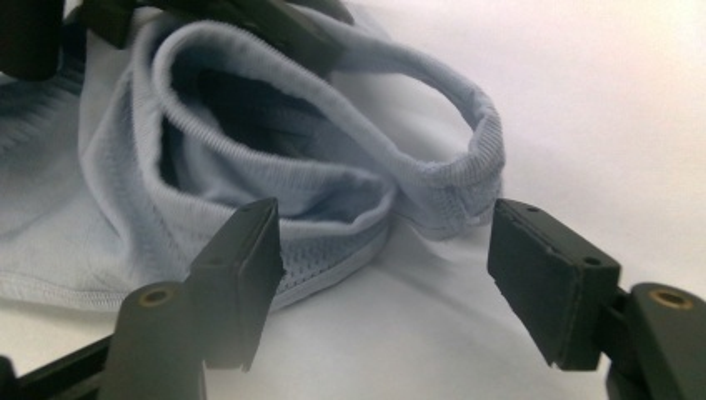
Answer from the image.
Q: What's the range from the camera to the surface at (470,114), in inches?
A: That's 4.6 inches.
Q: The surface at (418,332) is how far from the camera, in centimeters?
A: Looks like 13.1 centimeters.
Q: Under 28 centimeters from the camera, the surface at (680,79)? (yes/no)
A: yes
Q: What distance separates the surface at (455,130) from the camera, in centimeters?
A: I'd say 18.8 centimeters.
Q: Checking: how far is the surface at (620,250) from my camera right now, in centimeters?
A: It's 13.9 centimeters away.
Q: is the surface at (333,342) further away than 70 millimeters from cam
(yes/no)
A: yes
